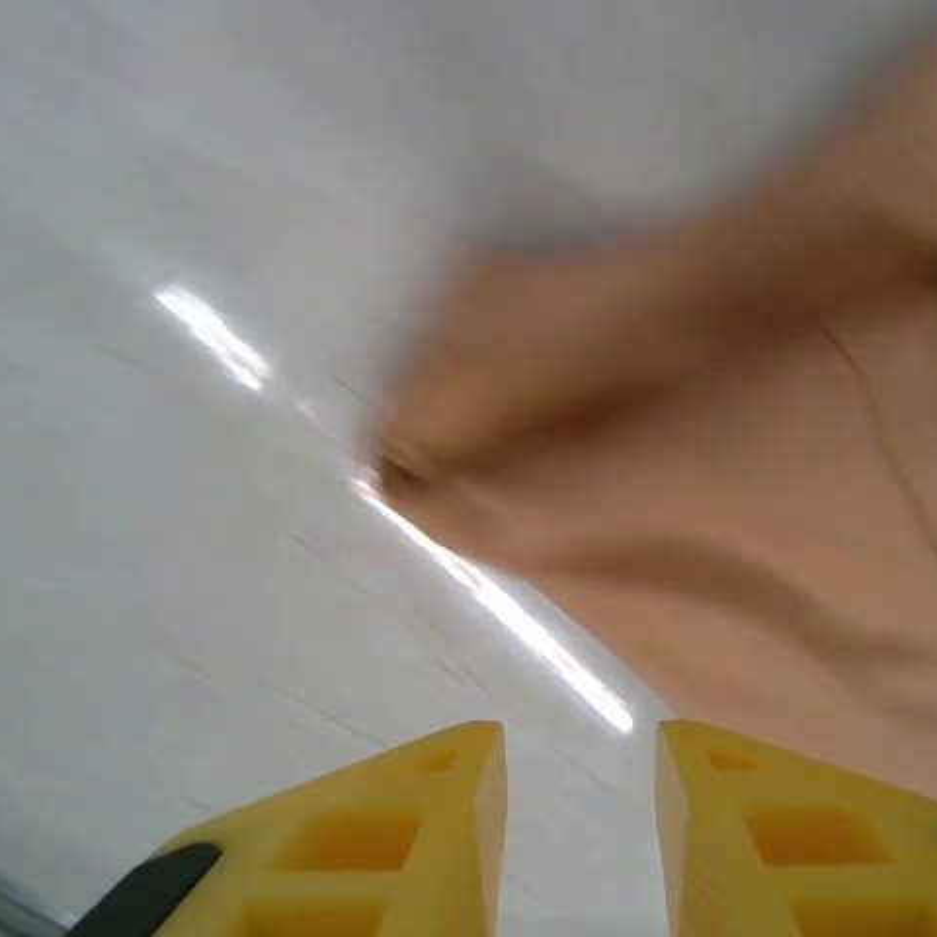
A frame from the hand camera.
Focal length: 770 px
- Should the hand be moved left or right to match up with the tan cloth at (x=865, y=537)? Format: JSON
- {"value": "right"}
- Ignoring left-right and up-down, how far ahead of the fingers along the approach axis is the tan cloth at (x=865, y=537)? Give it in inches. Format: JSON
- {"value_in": 2.6}
